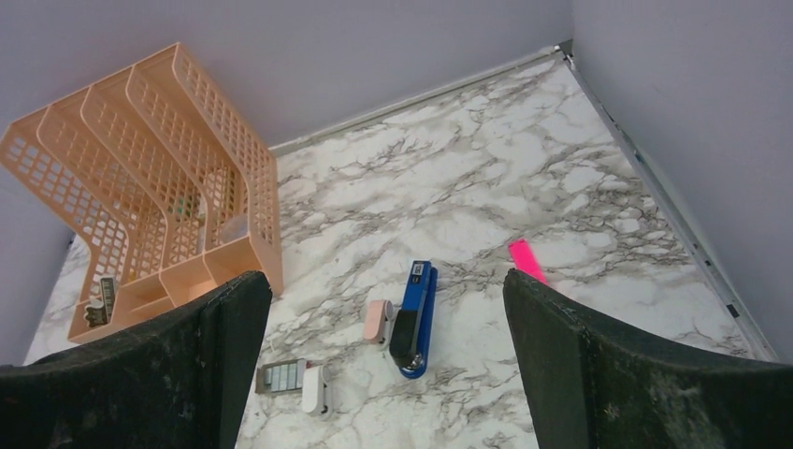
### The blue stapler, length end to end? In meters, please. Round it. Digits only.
0.15

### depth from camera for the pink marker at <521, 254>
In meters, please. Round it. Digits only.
0.55

